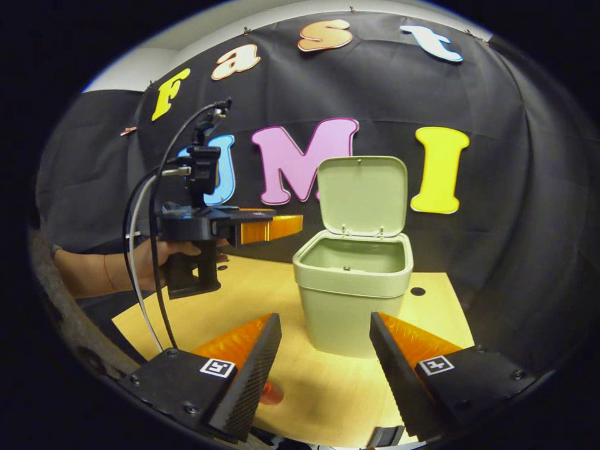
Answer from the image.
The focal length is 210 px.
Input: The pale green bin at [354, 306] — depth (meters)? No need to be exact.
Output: 0.26 m or so.
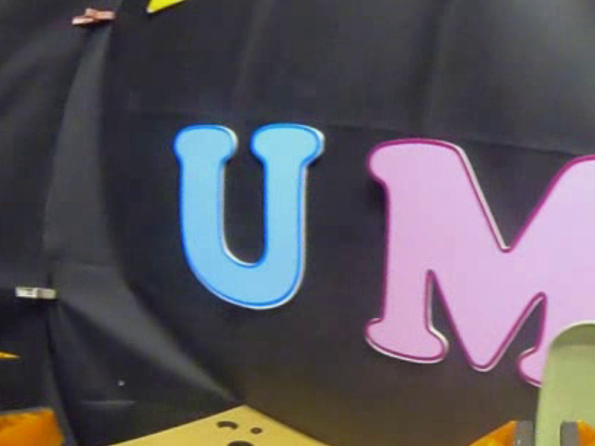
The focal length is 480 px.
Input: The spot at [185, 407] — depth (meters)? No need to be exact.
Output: 0.93 m or so.
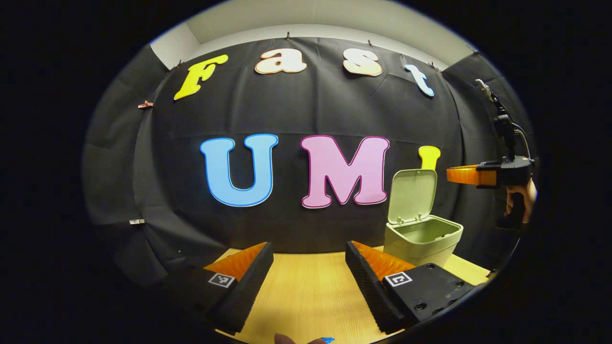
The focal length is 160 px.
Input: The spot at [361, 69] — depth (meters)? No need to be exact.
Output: 0.52 m or so.
